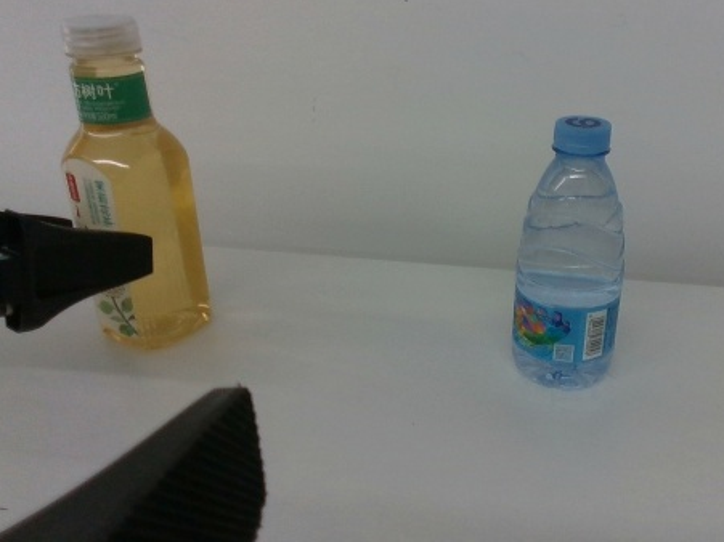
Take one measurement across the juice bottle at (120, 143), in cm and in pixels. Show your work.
Real size ≈ 21.1 cm
Endpoints: (94, 17), (164, 347)
Apparent size = √((164 - 94)² + (347 - 17)²) = 337 px
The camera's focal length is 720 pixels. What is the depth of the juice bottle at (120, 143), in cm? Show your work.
Depth = focal length × real size / apparent size = 720 × 21.1 / 337 = 45.1 cm
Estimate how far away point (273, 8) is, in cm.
60.2
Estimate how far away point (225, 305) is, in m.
0.544
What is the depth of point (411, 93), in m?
0.625
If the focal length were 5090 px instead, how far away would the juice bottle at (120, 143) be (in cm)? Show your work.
Depth = focal length × real size / apparent size = 5090 × 21.1 / 337 = 318.7 cm
